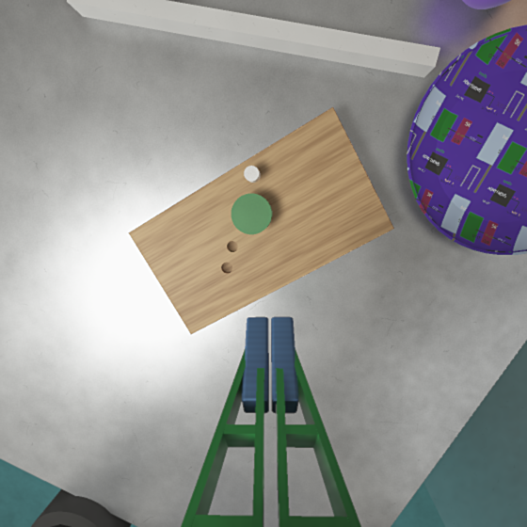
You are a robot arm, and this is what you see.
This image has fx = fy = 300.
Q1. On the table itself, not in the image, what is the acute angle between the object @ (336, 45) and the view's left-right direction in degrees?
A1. 11

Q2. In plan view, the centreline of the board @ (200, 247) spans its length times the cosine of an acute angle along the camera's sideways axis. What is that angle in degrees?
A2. 29

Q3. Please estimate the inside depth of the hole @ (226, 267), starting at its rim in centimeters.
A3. 0.5

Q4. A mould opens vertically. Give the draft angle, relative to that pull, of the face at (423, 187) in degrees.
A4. 68

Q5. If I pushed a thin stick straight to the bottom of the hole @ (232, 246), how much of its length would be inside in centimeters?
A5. 0.6

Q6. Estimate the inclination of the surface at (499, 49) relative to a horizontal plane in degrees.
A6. 22

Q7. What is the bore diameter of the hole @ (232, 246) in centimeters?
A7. 0.9

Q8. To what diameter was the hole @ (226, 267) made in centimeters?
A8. 0.9

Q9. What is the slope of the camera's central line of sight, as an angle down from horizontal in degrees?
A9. 79

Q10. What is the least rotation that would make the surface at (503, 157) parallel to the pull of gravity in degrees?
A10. 90

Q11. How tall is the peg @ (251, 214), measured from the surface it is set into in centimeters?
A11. 1.2

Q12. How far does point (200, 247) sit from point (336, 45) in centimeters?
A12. 17.1

